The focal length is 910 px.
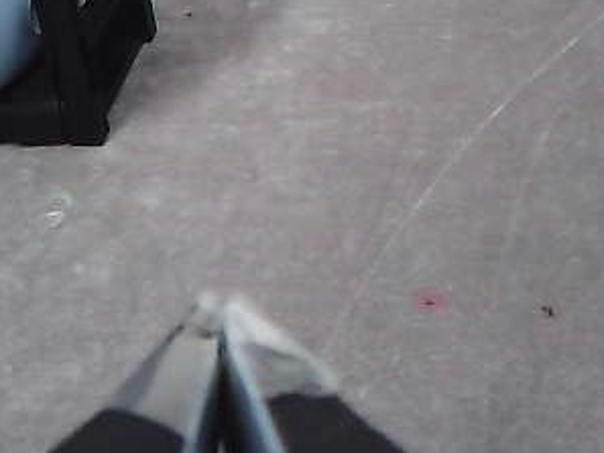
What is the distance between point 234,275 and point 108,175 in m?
0.094

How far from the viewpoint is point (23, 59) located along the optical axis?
0.403 metres

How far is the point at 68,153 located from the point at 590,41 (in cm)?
24.9

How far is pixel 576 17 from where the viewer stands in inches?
18.05

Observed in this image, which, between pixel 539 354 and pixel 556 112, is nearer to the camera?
pixel 539 354

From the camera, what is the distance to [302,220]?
0.352 meters

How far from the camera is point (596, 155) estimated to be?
0.366 m

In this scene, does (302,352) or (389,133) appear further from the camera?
(389,133)

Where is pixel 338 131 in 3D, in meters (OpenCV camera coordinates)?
(0.016, -0.042, 0.399)

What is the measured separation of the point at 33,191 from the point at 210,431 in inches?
11.46

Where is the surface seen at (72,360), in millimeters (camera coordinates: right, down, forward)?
(-76, 44, 302)

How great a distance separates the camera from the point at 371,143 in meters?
0.389

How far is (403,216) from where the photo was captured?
0.348 m

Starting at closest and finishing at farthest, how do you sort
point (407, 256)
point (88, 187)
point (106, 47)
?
point (407, 256) < point (88, 187) < point (106, 47)

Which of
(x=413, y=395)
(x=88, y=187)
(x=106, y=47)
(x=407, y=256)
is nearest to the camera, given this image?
(x=413, y=395)

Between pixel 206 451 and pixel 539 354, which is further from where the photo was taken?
pixel 539 354

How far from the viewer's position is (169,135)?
412mm

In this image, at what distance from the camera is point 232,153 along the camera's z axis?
0.394 metres

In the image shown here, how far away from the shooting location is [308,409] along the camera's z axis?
99mm

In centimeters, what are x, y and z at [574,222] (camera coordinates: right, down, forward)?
(9.6, -0.2, 33.6)

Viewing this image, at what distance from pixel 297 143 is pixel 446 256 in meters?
0.097

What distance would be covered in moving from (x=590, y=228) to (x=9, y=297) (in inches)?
8.22

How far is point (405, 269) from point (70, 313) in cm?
11.8
